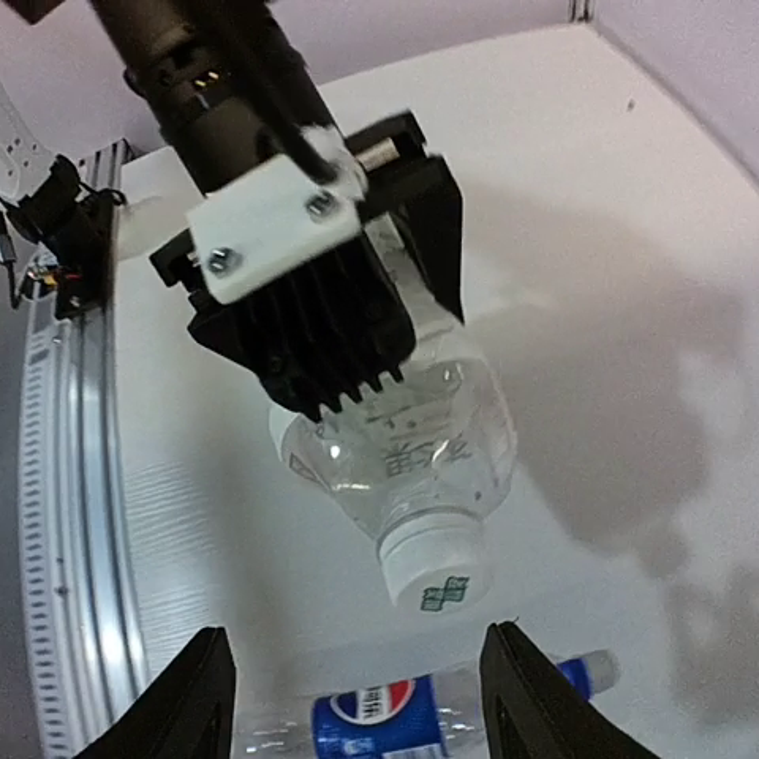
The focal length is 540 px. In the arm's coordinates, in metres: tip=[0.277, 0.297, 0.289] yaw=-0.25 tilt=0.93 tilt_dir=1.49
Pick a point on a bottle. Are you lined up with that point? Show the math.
Bottle: pixel (427, 718)
Spot straight below the gripper: (444, 639)
Error right in the picture ≈ -0.008 m
Error up in the picture ≈ -0.049 m
Picture right, in the arm's axes = (cos(yaw), sin(yaw)) = (cos(-0.25), sin(-0.25)) = (0.969, -0.247)
Picture up, in the arm's axes = (-sin(yaw), cos(yaw)) = (0.247, 0.969)
Move = error right * picture right + error up * picture up = -0.008 * (0.969, -0.247) + (-0.049) * (0.247, 0.969) = (-0.020, -0.046) m
Target = tip + move = (0.277, 0.297) + (-0.020, -0.046) = (0.257, 0.251) m
Length of the move = sqrt((-0.020)^2 + (-0.046)^2) = 0.050 m
Lined up (within 0.02 m)? 0.050 >= 0.02, so no
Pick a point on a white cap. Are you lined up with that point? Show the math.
White cap: pixel (434, 557)
Spot straight below the gripper: (444, 639)
Error right in the picture ≈ 0.012 m
Error up in the picture ≈ 0.024 m
Picture right, in the arm's axes = (cos(yaw), sin(yaw)) = (cos(-0.25), sin(-0.25)) = (0.969, -0.247)
Picture up, in the arm's axes = (-sin(yaw), cos(yaw)) = (0.247, 0.969)
Move = error right * picture right + error up * picture up = 0.012 * (0.969, -0.247) + 0.024 * (0.247, 0.969) = (0.018, 0.020) m
Target = tip + move = (0.277, 0.297) + (0.018, 0.020) = (0.295, 0.317) m
Length of the move = sqrt(0.018^2 + 0.020^2) = 0.027 m
Lined up (within 0.02 m)? 0.027 >= 0.02, so no
